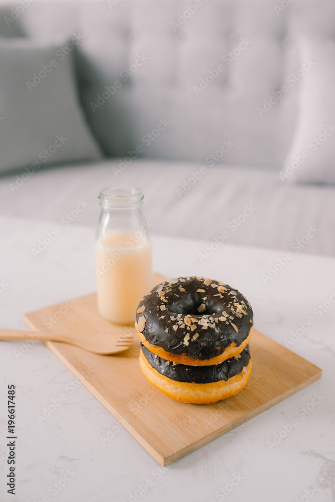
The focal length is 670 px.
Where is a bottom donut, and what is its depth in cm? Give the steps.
Position in the image: (194, 387)
Endpoints: (147, 379), (241, 389)
Size in pixels = sqrt((241 - 147)^2 + (389 - 379)^2) = 95 px
Actual size ≈ 7.6 cm
Distance = focal length * actual size / size in pixels = 670 * 7.6 / 95 = 53.6 cm
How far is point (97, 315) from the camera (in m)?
0.677
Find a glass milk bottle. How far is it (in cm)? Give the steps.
Position in the image: (121, 254)
Endpoints: (120, 324), (123, 186)
Size in pixels = sqrt((123 - 120)^2 + (324 - 186)^2) = 138 px
Actual size ≈ 13.6 cm
Distance = focal length * actual size / size in pixels = 670 * 13.6 / 138 = 66.0 cm
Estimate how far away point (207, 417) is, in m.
0.532
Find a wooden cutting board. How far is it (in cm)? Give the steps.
Position in the image: (153, 405)
Endpoints: (24, 319), (314, 381)
Size in pixels = sqrt((314 - 24)^2 + (381 - 319)^2) = 297 px
Actual size ≈ 24.7 cm
Distance = focal length * actual size / size in pixels = 670 * 24.7 / 297 = 55.7 cm
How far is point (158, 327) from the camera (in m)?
0.543
